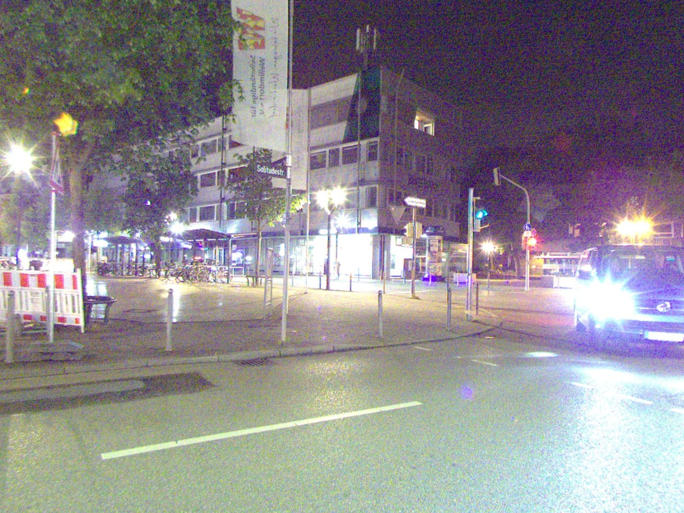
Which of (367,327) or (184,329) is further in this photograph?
(367,327)

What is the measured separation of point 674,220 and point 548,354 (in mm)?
48493

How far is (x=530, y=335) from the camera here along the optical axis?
10119 millimetres

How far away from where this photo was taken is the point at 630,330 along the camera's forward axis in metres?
8.50

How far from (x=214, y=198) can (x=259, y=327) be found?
4421 centimetres

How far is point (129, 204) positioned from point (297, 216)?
1641 centimetres

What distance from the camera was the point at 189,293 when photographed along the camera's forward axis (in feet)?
54.4

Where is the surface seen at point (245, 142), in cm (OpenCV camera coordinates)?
(-160, -181, 804)

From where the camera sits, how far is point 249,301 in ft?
47.5

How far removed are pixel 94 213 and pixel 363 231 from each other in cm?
2225

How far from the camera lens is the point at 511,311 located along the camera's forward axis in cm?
1492

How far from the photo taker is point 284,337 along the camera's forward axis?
8442mm

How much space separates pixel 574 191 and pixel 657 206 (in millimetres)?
8553

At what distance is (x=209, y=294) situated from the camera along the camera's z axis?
1662 cm

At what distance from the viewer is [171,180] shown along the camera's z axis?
29.8 m

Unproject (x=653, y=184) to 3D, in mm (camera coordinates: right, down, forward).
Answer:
(26146, -5790, 41976)

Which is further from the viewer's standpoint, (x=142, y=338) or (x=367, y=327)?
(x=367, y=327)

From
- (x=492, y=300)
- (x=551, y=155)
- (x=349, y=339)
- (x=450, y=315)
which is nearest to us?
(x=349, y=339)

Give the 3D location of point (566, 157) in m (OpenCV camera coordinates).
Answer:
(29.51, -12.50, 65.55)

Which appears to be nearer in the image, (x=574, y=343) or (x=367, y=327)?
(x=574, y=343)

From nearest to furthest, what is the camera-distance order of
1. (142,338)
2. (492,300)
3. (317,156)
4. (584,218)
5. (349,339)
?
(142,338) → (349,339) → (492,300) → (317,156) → (584,218)

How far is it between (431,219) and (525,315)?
30739mm

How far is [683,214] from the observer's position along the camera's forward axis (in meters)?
41.0
